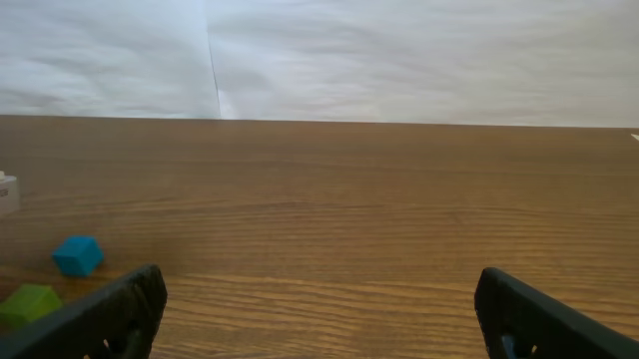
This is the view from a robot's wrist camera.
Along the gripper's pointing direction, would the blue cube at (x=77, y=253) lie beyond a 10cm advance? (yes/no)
yes
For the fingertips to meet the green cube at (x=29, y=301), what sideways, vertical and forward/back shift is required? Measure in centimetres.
23.2cm to the left; 13.2cm down; 10.5cm forward
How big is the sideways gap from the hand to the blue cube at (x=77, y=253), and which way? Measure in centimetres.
23.2cm to the left
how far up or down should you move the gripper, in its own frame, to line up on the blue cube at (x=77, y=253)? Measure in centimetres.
13.1cm down
